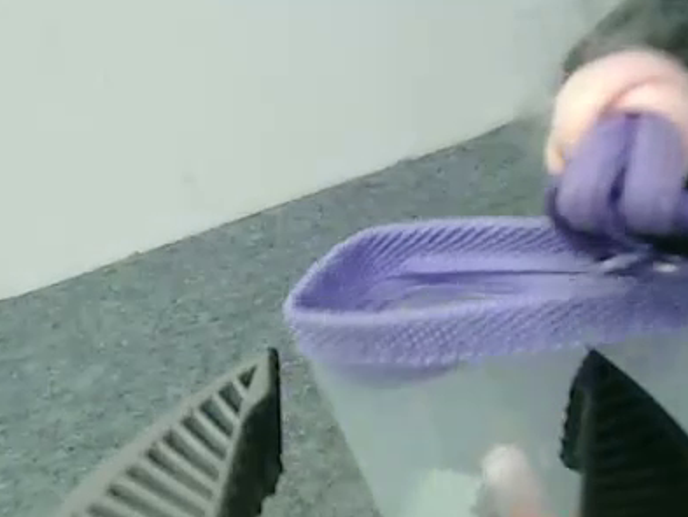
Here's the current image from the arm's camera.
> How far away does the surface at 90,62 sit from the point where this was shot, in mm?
That's 497 mm.
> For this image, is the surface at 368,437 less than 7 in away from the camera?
no
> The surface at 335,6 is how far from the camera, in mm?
Around 537 mm.
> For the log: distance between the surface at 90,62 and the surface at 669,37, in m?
Close to 0.452 m.
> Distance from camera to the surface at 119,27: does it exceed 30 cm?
yes
